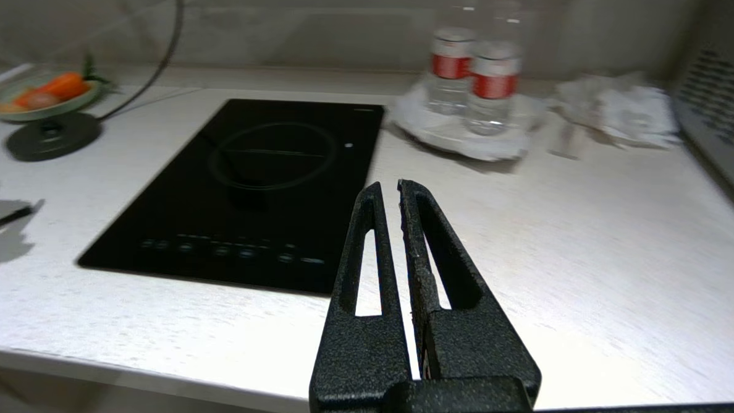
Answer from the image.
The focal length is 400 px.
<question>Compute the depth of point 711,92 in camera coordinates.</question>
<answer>About 54.3 centimeters.</answer>
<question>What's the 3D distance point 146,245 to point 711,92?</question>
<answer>About 75.9 centimeters.</answer>
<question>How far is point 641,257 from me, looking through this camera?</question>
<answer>About 43.4 centimeters.</answer>
